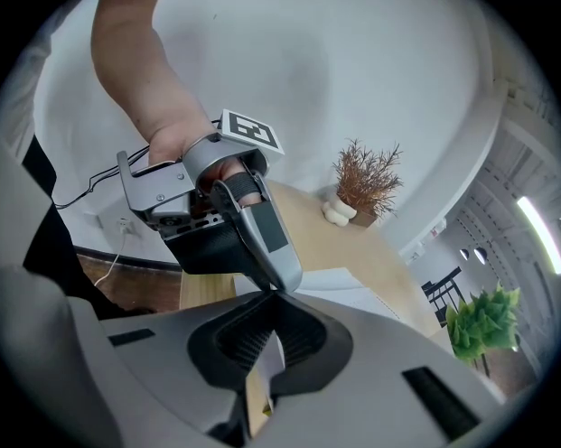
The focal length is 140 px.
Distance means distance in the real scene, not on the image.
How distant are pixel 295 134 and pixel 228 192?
39.5 cm

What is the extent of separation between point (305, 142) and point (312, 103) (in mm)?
127

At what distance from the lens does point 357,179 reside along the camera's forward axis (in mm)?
356

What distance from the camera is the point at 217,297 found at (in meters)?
0.143

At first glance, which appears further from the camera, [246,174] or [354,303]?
[354,303]

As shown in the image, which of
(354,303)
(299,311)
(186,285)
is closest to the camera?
(299,311)

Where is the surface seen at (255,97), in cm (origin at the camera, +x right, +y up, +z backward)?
(-6.6, 34.1, -28.5)

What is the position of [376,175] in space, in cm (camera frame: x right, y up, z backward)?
(27.4, 13.8, -33.5)

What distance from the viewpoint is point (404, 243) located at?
1053 millimetres

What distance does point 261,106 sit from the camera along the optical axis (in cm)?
30.8

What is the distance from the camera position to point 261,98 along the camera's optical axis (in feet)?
0.961

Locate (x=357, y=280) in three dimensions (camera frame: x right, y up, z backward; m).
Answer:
(0.181, -0.133, -0.287)

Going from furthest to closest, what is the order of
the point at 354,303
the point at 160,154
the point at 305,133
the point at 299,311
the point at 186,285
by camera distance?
the point at 305,133 > the point at 354,303 > the point at 186,285 > the point at 160,154 > the point at 299,311

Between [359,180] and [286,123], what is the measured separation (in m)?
0.275

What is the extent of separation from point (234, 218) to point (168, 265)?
82.0cm

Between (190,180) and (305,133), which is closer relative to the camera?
(190,180)

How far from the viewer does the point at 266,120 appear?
13.43 inches

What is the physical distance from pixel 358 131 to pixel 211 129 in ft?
1.825

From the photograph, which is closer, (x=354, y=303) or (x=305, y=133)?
(x=354, y=303)

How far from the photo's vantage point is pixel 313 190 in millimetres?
591

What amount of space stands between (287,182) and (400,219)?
47.99 inches

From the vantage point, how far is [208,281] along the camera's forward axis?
6.02 inches

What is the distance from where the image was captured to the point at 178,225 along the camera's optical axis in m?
0.116
